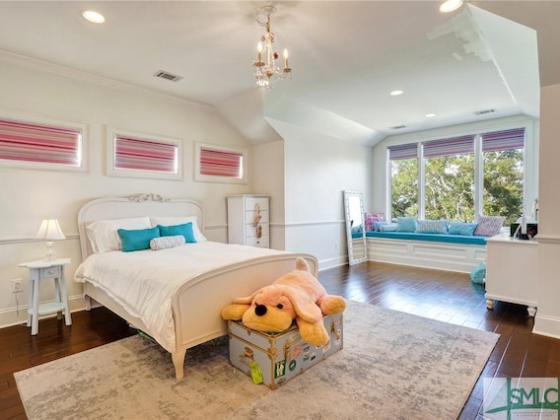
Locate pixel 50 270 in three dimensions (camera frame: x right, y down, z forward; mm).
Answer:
(-2320, 612, 3007)

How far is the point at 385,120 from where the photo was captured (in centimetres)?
589

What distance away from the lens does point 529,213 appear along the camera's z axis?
5528 millimetres

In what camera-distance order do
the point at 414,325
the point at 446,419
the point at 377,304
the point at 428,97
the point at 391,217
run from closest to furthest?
the point at 446,419
the point at 414,325
the point at 377,304
the point at 428,97
the point at 391,217

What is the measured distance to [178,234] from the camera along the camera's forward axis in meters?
3.82

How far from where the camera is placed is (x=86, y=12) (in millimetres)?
2424

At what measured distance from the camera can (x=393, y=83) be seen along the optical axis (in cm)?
405

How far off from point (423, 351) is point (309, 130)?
3993 mm

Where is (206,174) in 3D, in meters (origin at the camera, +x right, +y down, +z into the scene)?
(-1.19, -0.58, 4.89)

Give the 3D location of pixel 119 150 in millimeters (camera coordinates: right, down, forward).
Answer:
(-2100, -782, 3925)

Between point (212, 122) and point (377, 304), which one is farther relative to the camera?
point (212, 122)

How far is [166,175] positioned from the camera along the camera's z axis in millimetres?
4376

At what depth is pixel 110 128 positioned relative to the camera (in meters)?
3.82

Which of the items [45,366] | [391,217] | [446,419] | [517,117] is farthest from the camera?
[391,217]

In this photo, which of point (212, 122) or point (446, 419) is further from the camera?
point (212, 122)

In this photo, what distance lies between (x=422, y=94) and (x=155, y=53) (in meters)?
3.59

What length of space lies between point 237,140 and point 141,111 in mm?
1671

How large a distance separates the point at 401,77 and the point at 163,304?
372 cm

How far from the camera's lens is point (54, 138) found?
3.38 meters

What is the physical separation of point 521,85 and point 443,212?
303cm

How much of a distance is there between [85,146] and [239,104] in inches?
85.5

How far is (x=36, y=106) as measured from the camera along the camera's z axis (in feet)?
10.7
